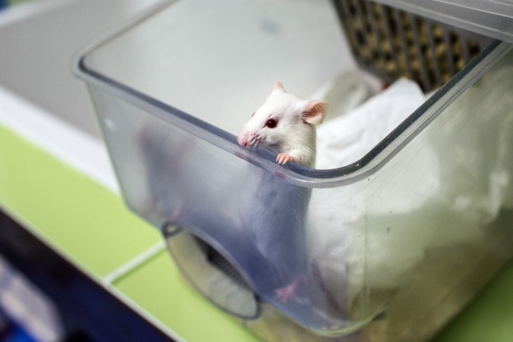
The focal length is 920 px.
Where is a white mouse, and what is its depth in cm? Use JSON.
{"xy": [285, 127], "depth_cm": 31.1}
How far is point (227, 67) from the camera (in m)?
0.435
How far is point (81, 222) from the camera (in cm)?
46.2
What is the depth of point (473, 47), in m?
0.412
